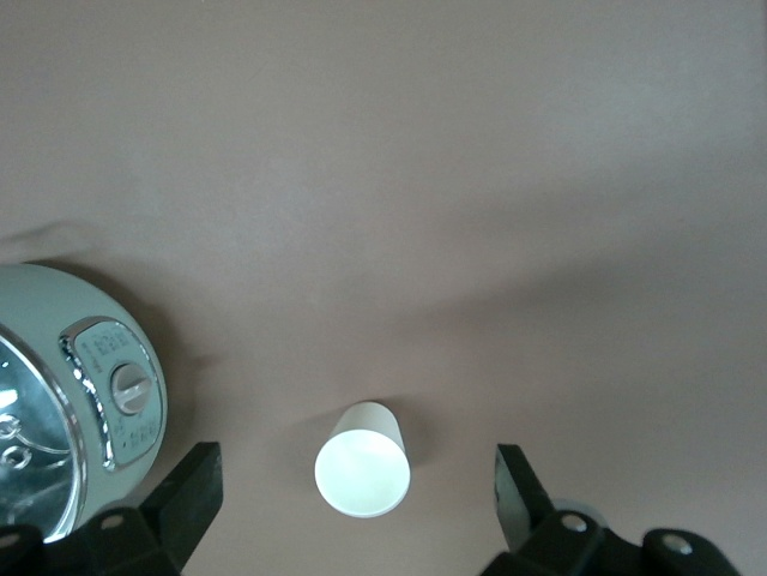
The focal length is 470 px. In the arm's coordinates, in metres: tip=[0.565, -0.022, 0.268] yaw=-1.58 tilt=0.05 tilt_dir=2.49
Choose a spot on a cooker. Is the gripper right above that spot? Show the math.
Cooker: pixel (61, 396)
Spot straight below the gripper: (385, 321)
Offset right in the image ≈ -0.219 m
Offset up in the image ≈ -0.024 m
Image right, in the arm's axes = (cos(yaw), sin(yaw)) = (cos(-1.58), sin(-1.58)) = (-0.009, -1.000)
Image up, in the arm's axes = (-sin(yaw), cos(yaw)) = (1.000, -0.009)
Move = offset right × image right + offset up × image up = -0.219 × (-0.009, -1.000) + (-0.024) × (1.000, -0.009) = (-0.022, 0.219) m
Target = tip + move = (0.565, -0.022) + (-0.022, 0.219) = (0.543, 0.197) m
Length of the move = √((-0.022)² + 0.219²) = 0.220 m
Lined up (within 0.02 m)? 0.220 ≥ 0.02, so no
